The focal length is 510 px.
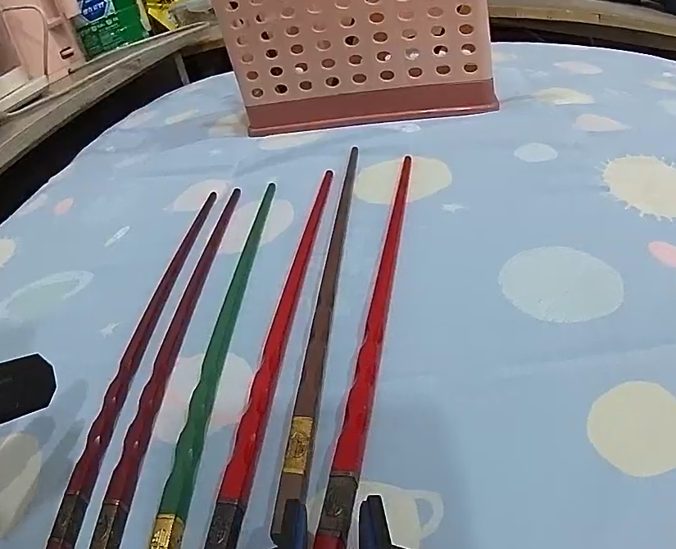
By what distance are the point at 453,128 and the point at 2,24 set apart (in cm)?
70.4

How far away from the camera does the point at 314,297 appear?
20.3 cm

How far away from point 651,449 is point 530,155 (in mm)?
193

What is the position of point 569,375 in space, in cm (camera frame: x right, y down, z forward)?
(7.4, 2.9, 14.8)

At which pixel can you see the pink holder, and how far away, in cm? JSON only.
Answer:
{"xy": [356, 25], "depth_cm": 31.4}

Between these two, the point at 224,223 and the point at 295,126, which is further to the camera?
the point at 295,126

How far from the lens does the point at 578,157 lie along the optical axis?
26.4 centimetres

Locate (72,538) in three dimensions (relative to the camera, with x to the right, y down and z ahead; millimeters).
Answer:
(-86, 80, 130)

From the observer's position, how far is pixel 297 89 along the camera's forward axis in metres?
0.350

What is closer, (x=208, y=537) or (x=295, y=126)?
(x=208, y=537)

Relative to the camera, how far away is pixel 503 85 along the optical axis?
0.384 meters

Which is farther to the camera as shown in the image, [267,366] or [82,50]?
[82,50]

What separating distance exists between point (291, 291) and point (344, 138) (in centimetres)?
15.9

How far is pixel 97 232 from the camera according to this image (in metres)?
0.309

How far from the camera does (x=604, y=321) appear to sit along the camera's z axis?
163 millimetres

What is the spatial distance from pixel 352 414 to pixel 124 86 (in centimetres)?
60.5

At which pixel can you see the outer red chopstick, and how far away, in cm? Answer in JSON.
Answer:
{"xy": [369, 365], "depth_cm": 16.5}

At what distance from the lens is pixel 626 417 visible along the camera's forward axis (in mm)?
131

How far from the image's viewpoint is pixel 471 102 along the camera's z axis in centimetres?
33.9
